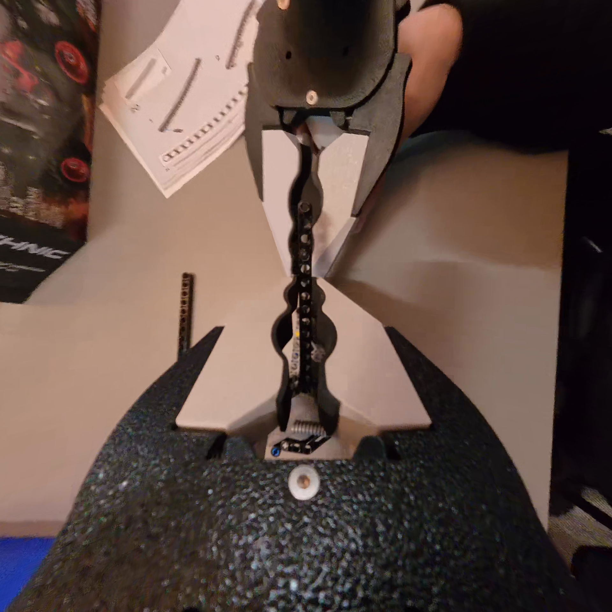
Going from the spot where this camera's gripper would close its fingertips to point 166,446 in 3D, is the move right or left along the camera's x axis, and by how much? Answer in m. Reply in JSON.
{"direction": "left", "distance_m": 0.032}

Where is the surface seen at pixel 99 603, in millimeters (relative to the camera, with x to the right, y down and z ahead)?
(-30, 43, 37)

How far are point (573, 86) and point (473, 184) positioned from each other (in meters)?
0.073

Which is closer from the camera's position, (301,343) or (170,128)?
(301,343)

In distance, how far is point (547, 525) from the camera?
197mm

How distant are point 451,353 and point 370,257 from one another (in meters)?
0.104

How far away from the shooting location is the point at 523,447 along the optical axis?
0.202 m

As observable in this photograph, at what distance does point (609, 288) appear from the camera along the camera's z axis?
19.7 centimetres

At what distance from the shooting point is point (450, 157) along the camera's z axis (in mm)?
222

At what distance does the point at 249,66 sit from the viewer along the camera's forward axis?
144mm

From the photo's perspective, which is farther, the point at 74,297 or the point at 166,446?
the point at 74,297

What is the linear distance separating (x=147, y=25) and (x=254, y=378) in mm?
386

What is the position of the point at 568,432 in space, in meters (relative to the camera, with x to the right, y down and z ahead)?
(0.219, 0.106, 0.215)

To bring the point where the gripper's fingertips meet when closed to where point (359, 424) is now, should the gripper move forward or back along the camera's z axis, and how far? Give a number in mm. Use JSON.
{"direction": "back", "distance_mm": 87}

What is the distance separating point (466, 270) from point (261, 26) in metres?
0.211

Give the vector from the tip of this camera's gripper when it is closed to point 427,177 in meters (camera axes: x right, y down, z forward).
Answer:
(0.105, -0.098, 0.070)

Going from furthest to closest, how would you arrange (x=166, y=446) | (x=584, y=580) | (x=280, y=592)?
(x=584, y=580), (x=166, y=446), (x=280, y=592)

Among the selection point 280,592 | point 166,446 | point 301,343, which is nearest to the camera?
point 280,592

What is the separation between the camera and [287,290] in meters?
0.119

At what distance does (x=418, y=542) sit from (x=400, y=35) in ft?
0.702

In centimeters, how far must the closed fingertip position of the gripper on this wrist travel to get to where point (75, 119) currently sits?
28.3

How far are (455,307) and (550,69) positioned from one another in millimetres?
162

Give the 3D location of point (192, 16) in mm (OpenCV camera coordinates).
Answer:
(-107, -273, 242)

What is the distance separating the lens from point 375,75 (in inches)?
4.69

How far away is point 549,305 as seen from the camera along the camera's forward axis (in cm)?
20.6

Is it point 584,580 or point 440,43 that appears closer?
point 440,43

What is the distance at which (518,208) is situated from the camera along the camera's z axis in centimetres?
21.3
